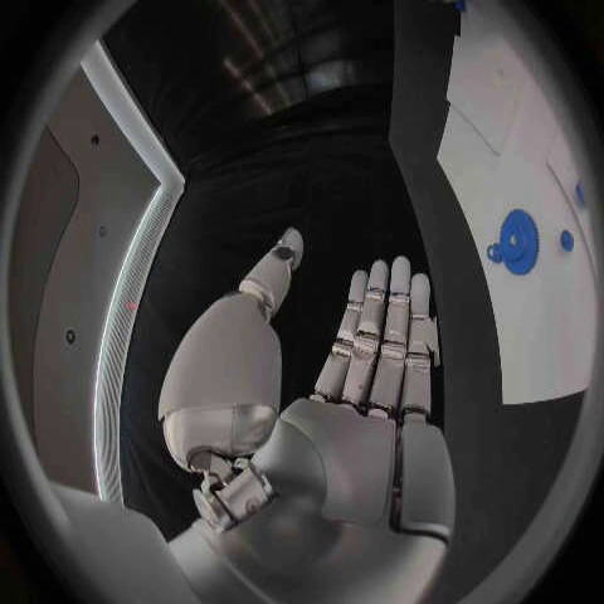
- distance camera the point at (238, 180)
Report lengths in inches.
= 41.2
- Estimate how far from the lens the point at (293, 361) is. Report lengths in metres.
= 0.603
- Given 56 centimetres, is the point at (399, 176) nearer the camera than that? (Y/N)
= N
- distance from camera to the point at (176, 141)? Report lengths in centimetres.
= 102.0
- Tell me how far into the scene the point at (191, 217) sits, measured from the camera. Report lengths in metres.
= 1.087
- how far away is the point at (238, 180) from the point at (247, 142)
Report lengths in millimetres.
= 326
